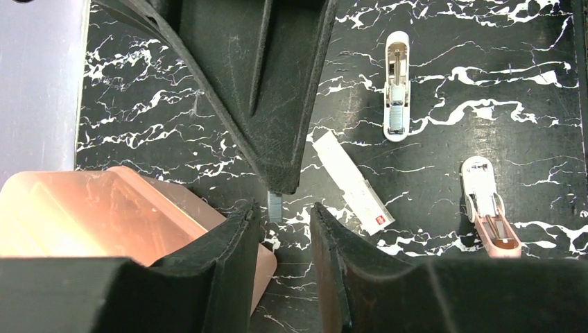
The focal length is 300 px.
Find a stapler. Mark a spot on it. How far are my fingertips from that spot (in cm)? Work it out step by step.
Where the fingertips would meet: pixel (283, 205), depth ~ 14.9 cm
Stapler: pixel (485, 204), depth ~ 28.7 cm
Forward = object depth - fingertip depth = 28.7 - 14.9 = 13.8 cm
Right of the fingertips ~ 19.2 cm
Down from the fingertips ~ 1.6 cm
Straight-line distance = sqrt(forward**2 + right**2 + down**2) = sqrt(13.8**2 + 19.2**2 + 1.6**2) = 23.7 cm
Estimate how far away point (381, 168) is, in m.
0.344
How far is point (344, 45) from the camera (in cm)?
37.5
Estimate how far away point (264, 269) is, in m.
0.322
